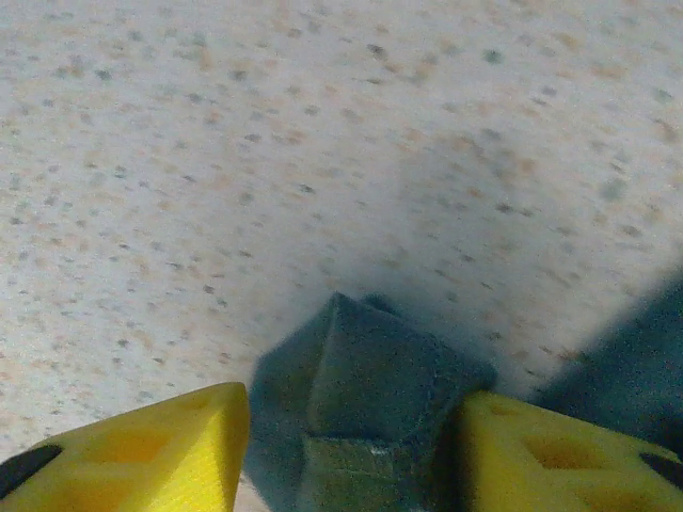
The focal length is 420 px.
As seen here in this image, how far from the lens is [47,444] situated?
0.213 ft

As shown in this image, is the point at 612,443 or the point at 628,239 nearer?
the point at 612,443

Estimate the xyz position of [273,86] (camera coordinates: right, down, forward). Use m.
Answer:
(-0.017, -0.042, 0.103)

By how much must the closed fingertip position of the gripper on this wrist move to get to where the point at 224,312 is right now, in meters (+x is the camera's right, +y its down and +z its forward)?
(-0.034, -0.018, 0.024)

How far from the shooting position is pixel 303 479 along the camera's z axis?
0.09 meters

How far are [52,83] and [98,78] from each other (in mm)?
16

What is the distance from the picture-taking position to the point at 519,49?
0.291ft

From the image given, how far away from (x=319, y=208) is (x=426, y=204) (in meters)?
0.03

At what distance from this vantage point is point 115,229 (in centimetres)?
12.2

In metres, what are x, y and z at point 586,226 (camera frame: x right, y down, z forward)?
(0.054, -0.006, 0.091)

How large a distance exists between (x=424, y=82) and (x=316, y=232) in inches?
1.72

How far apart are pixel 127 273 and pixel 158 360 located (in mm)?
28

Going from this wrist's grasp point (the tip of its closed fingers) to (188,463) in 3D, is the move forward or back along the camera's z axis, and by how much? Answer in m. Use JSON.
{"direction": "back", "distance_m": 0.031}

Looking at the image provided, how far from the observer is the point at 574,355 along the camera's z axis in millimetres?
96

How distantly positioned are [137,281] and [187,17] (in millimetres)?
74

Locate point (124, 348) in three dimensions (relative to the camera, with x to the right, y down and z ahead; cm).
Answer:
(-6.7, 2.9, 12.8)

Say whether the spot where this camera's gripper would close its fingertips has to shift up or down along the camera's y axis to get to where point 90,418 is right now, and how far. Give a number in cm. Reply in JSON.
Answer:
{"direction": "down", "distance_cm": 2.0}

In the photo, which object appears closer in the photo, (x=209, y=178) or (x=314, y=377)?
(x=314, y=377)

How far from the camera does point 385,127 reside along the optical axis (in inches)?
3.86

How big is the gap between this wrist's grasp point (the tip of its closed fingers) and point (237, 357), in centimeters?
4.0

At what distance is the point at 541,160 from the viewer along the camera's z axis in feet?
0.30

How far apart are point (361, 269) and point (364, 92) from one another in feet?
0.14

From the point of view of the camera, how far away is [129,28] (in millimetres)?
110

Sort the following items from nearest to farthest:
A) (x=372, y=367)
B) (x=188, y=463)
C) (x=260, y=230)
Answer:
(x=188, y=463)
(x=372, y=367)
(x=260, y=230)

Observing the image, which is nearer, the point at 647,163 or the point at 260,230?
the point at 647,163

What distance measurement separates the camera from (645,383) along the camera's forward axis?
9.2 centimetres

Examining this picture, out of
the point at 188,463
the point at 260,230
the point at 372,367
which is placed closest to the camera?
the point at 188,463
